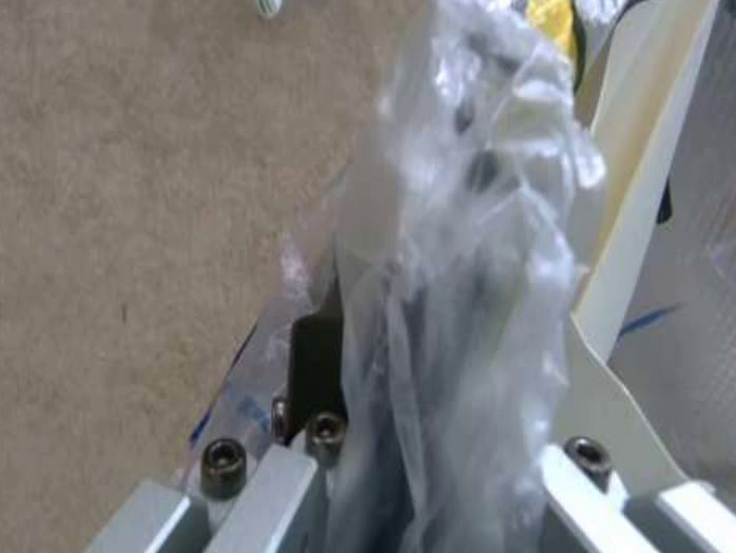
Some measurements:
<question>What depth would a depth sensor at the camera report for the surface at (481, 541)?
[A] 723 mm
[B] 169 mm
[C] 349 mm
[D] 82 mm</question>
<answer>[D] 82 mm</answer>
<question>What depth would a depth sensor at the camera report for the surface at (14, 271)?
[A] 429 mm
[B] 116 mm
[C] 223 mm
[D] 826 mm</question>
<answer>[A] 429 mm</answer>
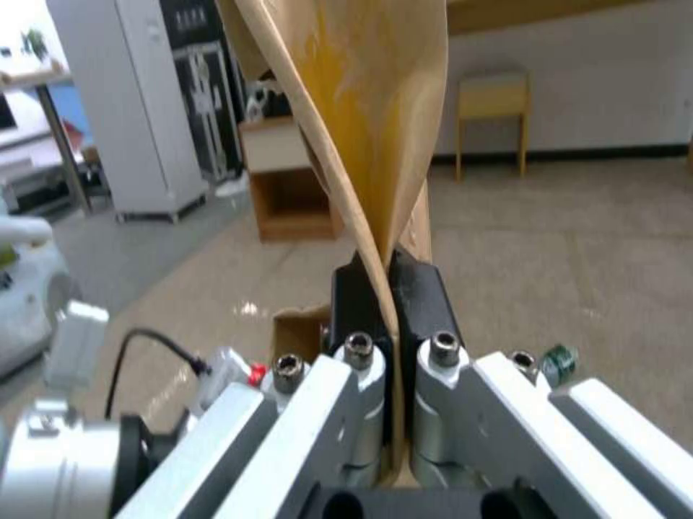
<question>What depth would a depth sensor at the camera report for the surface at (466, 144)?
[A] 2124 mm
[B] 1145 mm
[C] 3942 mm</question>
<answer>[A] 2124 mm</answer>
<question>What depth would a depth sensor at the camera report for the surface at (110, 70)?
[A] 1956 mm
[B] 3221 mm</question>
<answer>[A] 1956 mm</answer>
